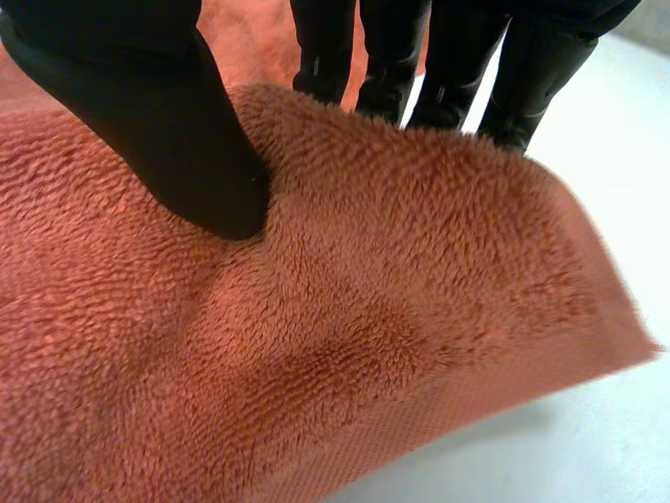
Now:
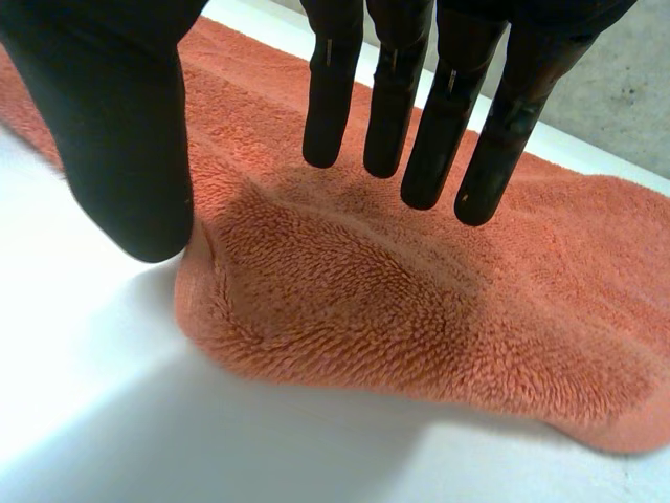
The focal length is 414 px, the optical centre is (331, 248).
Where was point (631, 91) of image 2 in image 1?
out of view
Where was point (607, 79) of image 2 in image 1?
out of view
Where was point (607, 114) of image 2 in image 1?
out of view
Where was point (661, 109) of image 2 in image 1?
out of view
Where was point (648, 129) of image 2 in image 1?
out of view
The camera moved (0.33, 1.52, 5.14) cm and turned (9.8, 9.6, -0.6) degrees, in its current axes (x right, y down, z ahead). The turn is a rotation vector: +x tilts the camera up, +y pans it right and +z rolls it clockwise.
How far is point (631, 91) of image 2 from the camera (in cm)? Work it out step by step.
Match in image 1: out of view, so can't triangulate
Depth ≈ 53.0 cm
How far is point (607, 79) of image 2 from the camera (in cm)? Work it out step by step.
Match in image 1: out of view, so can't triangulate
Depth ≈ 54.0 cm
